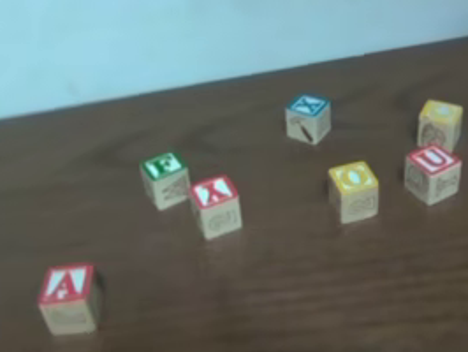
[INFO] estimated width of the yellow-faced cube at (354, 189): 33mm
